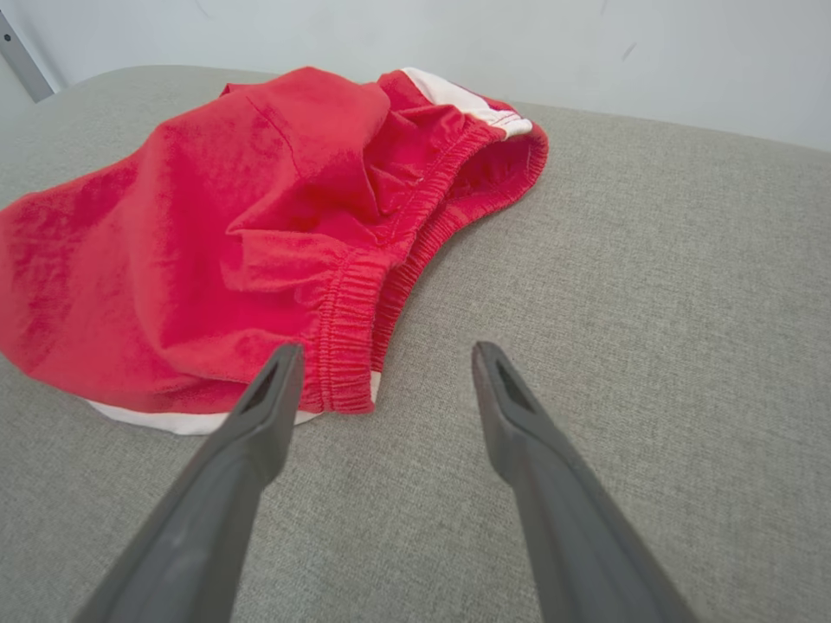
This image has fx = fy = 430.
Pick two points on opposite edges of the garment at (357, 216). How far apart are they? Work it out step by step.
Physical size ≈ 25.0 cm
Opposite edges: (47, 383), (532, 123)
Size in pixels = sqrt((532 - 47)^2 + (383 - 123)^2) = 550 px
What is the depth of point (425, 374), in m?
0.17
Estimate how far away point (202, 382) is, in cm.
16.3
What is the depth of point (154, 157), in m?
0.18
